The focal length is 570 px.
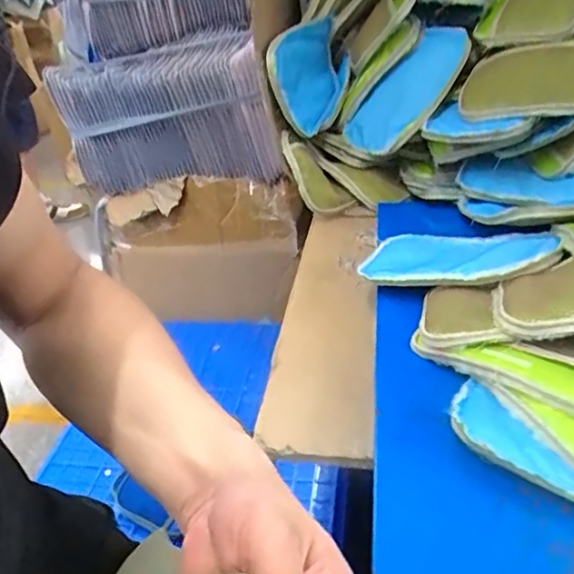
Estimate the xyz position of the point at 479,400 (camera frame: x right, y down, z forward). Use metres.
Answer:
(0.149, 0.088, 0.440)

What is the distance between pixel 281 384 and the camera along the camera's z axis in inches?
21.98

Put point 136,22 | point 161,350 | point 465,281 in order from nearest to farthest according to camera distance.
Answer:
point 161,350, point 465,281, point 136,22

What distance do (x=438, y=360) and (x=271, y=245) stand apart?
2.024ft

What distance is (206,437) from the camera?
0.321 metres

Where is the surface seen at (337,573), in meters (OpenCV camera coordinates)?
(0.021, 0.121, 0.240)

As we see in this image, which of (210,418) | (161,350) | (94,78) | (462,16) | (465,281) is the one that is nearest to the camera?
(210,418)

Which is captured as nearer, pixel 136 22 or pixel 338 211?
pixel 338 211

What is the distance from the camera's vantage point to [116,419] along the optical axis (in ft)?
1.104

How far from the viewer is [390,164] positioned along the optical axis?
827 millimetres

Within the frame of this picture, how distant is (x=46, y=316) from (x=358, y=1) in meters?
0.700

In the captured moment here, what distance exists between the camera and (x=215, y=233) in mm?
1069

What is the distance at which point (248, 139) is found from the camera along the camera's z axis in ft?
3.254

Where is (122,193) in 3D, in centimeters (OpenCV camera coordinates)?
(-31.4, -17.7, 108.5)

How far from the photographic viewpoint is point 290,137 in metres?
0.788

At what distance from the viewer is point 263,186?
1.032 meters

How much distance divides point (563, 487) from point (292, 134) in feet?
1.854

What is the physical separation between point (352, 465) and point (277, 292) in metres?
0.672

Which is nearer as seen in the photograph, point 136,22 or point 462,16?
point 462,16

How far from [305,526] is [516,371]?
0.243 meters

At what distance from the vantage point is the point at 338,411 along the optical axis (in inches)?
20.36

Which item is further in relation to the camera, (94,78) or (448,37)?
(94,78)

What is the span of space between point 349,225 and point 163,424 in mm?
489
